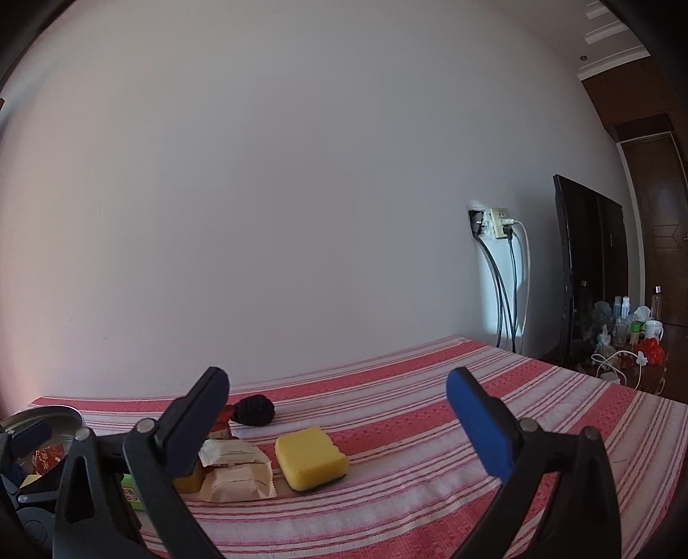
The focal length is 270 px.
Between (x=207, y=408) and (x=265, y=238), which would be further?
(x=265, y=238)

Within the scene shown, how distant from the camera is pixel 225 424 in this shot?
0.255 meters

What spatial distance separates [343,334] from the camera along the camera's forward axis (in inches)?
20.30

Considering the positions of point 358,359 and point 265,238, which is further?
point 358,359

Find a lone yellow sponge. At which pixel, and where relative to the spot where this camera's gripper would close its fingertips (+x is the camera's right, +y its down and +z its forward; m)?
[311,457], offset (-0.024, 0.113, 0.078)

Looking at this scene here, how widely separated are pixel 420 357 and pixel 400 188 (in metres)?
0.355

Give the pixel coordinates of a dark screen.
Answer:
(589, 267)

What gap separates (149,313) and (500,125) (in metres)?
1.076

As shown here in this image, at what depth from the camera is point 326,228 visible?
1.618ft

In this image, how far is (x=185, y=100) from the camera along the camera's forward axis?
0.387 meters

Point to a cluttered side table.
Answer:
[624,340]

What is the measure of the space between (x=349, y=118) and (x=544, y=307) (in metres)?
0.814

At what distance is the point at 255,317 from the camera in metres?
0.470

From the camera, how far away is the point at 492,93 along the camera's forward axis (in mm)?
587

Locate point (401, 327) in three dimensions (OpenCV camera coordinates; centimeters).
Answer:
(14.0, 7.2, 54.8)

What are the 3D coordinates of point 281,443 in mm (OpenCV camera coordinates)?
(-55, 151, 232)

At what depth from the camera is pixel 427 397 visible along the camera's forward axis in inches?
13.19

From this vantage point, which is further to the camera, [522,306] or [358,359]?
[522,306]

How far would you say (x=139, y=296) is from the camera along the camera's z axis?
407 millimetres

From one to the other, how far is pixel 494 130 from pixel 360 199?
54.3cm
